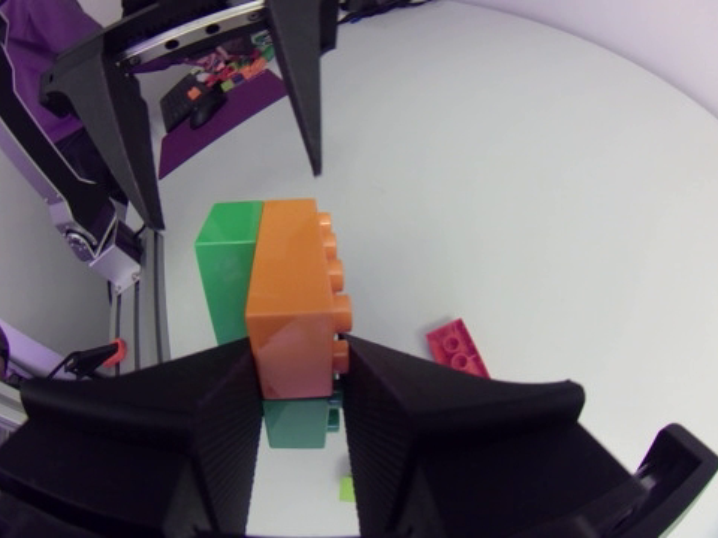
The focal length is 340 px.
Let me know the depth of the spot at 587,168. 12.2 inches
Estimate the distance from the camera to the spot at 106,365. 12.4 inches
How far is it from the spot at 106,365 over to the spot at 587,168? 23.8 inches
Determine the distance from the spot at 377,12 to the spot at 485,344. 36.6 inches
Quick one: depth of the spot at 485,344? 10.3 inches
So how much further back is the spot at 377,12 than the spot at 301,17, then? 26.4 inches
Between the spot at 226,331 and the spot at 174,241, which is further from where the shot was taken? The spot at 174,241
